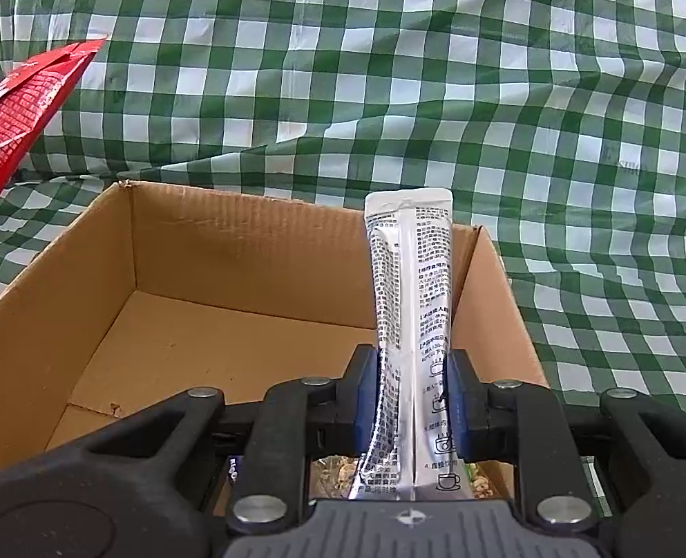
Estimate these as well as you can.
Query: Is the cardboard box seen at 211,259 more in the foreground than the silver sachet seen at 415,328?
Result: no
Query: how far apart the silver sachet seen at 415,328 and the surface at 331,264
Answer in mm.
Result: The actual distance between the silver sachet seen at 415,328 and the surface at 331,264 is close to 266 mm.
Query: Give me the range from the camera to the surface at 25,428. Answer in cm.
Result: Looking through the camera, the surface at 25,428 is about 25.7 cm away.
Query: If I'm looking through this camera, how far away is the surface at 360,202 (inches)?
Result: The surface at 360,202 sits 23.7 in from the camera.
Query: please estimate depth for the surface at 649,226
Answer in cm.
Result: The camera is separated from the surface at 649,226 by 58.0 cm.
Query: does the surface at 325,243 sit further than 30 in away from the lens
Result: no
